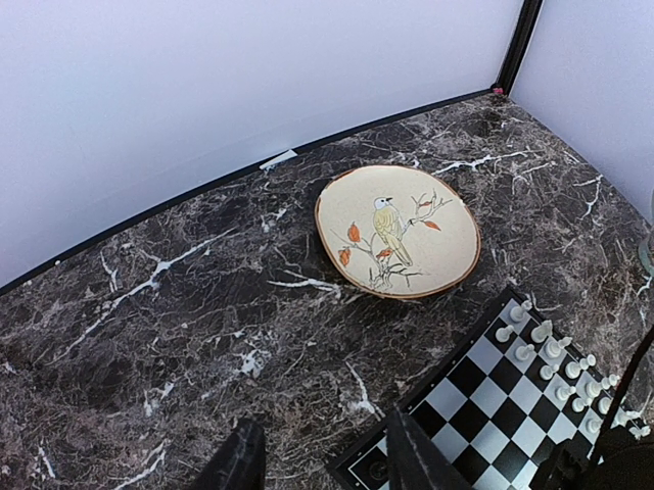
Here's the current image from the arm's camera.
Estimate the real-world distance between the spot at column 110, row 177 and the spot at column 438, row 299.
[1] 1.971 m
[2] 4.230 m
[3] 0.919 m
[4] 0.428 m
4
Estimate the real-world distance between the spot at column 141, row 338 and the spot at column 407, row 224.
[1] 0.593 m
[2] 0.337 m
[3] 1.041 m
2
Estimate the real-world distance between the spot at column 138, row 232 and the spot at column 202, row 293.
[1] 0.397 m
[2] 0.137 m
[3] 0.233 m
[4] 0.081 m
2
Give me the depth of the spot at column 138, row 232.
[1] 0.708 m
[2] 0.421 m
2
